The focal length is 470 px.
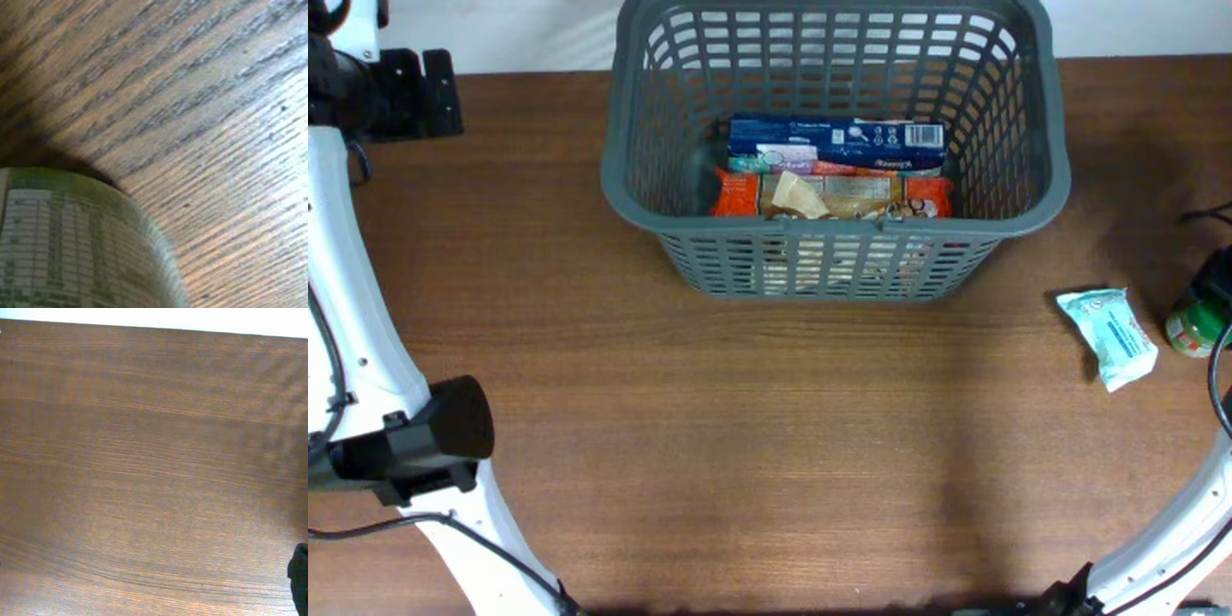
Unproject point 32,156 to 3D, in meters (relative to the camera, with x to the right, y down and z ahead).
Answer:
(-0.026, 0.000, 0.099)

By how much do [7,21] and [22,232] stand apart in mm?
40

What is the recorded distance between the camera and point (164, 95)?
98 mm

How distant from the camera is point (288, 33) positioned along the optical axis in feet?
0.318

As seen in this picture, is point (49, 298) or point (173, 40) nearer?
point (49, 298)

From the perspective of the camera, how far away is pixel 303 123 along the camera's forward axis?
10.6cm

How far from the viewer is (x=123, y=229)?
8.9 cm

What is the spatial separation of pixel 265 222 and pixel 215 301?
0.085 feet

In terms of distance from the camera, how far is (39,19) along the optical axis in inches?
3.43

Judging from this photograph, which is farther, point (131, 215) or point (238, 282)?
point (238, 282)

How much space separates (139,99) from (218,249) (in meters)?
0.043

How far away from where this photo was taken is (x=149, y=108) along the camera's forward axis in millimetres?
99

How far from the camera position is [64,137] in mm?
99

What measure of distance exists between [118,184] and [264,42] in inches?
1.56

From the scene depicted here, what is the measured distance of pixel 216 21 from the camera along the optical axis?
0.093 m

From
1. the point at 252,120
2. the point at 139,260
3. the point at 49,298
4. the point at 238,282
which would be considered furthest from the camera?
the point at 238,282

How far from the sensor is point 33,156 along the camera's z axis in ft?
0.326

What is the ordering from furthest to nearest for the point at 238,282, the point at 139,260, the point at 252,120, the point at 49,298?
the point at 238,282
the point at 252,120
the point at 139,260
the point at 49,298

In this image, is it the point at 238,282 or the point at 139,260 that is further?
the point at 238,282

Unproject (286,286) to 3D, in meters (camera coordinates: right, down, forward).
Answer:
(0.032, 0.034, 0.127)

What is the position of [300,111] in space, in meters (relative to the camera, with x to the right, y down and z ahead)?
(0.028, -0.008, 0.105)

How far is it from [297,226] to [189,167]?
30mm

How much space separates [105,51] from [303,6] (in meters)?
0.035
